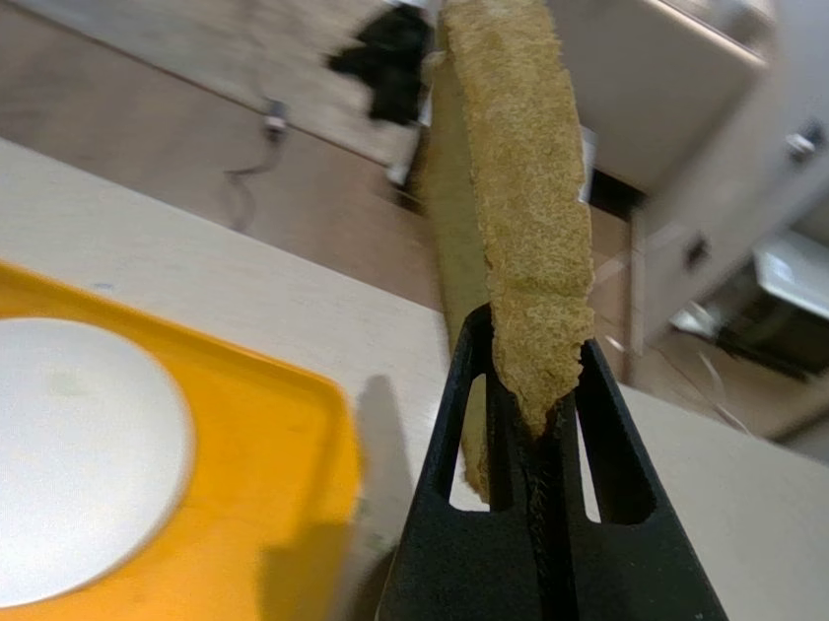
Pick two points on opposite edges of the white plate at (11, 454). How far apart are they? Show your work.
Physical span: about 19.9 cm
Endpoints: (11, 319), (11, 605)
Apparent span = 605 - 319 = 286 px
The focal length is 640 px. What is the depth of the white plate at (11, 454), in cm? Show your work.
Distance = focal length * physical span / apparent span = 640 * 19.9 / 286 = 44.5 cm
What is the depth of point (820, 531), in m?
0.69
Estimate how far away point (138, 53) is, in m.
1.80
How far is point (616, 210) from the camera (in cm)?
236.3
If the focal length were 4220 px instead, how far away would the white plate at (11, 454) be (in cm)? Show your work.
Distance = focal length * physical span / apparent span = 4220 * 19.9 / 286 = 293.6 cm
